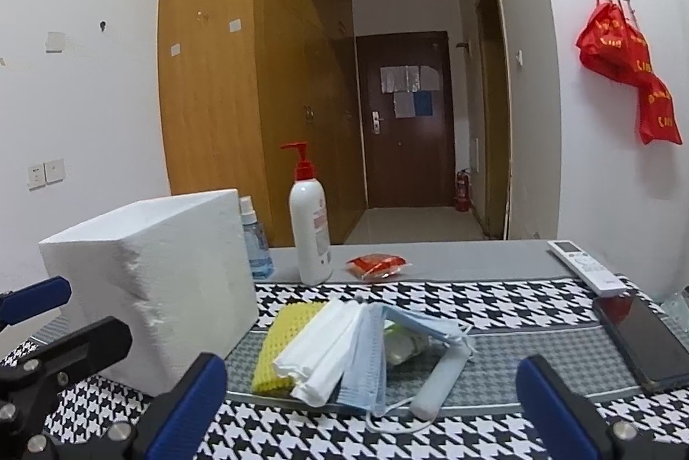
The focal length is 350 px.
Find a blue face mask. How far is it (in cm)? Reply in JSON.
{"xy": [370, 363], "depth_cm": 25.9}
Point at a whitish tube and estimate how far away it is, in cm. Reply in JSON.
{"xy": [440, 377], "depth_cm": 27.2}
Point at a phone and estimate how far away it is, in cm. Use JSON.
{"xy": [645, 343], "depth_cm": 26.2}
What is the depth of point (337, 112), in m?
2.787
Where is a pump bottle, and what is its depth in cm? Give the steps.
Pixel: (308, 226)
Edges: (300, 142), (316, 284)
Apparent size = sqrt((316 - 300)^2 + (284 - 142)^2) = 143 px
Physical size ≈ 19.9 cm
Distance = focal length * physical size / apparent size = 350 * 19.9 / 143 = 48.7 cm
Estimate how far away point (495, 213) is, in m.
2.800
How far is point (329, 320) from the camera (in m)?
0.323
